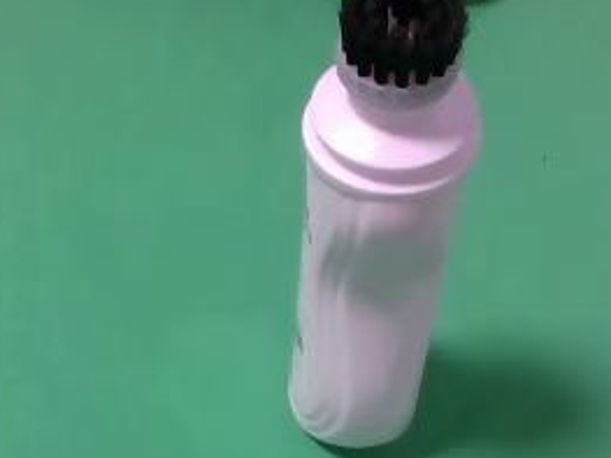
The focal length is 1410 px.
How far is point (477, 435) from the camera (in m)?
0.410
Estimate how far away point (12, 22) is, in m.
0.498
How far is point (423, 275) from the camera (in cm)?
34.5
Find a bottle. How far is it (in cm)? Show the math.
Position in the image: (391, 131)
Endpoints: (306, 194), (448, 229)
Span in the image = sqrt((448 - 306)^2 + (229 - 194)^2) = 146 px
Real span ≈ 3.4 cm
Depth = focal length * real span / span in the image = 1410 * 3.4 / 146 = 32.8 cm
